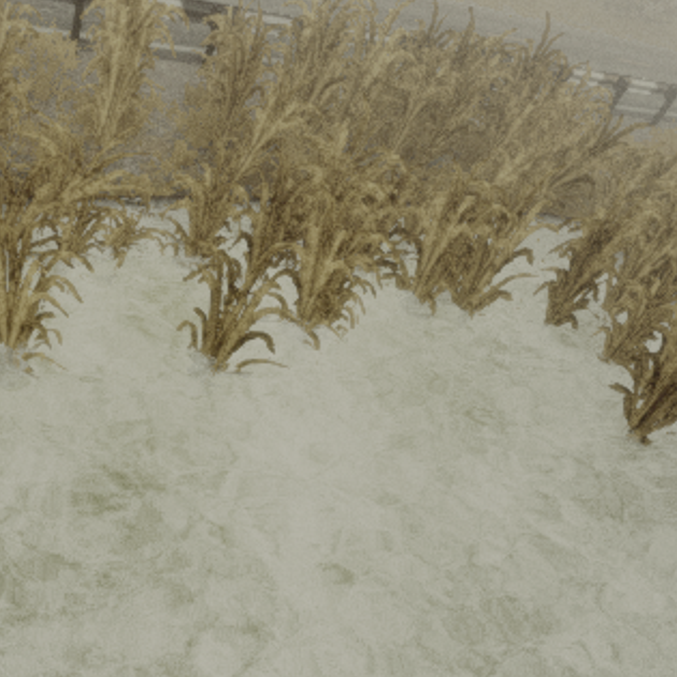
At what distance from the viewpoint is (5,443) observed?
4786mm

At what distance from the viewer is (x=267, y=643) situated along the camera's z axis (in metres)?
4.51

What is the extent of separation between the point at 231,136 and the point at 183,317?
2.47m

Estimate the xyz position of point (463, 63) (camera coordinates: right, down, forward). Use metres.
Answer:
(1.58, -3.71, 9.87)

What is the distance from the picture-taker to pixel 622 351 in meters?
8.22

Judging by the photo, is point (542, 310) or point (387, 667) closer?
point (387, 667)

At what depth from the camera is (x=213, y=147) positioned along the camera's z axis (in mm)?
8124

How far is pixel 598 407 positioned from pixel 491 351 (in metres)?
1.21

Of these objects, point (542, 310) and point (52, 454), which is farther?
point (542, 310)

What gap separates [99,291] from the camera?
6553mm

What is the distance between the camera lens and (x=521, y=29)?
21324 mm

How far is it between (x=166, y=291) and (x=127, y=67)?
88.8 inches

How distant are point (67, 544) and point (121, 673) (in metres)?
0.94

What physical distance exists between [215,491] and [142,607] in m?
1.18

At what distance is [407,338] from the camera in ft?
25.7

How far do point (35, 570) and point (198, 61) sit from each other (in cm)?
830

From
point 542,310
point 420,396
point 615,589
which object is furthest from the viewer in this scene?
point 542,310

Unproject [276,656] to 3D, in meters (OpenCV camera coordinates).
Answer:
(-0.43, 2.09, 4.47)

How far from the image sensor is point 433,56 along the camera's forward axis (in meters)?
9.29

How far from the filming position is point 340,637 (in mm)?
4769

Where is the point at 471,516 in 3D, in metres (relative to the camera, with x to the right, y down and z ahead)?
(1.05, 1.50, 6.05)

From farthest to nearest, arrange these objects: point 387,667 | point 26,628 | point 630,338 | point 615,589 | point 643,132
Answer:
1. point 643,132
2. point 630,338
3. point 615,589
4. point 387,667
5. point 26,628

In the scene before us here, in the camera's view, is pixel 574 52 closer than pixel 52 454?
No
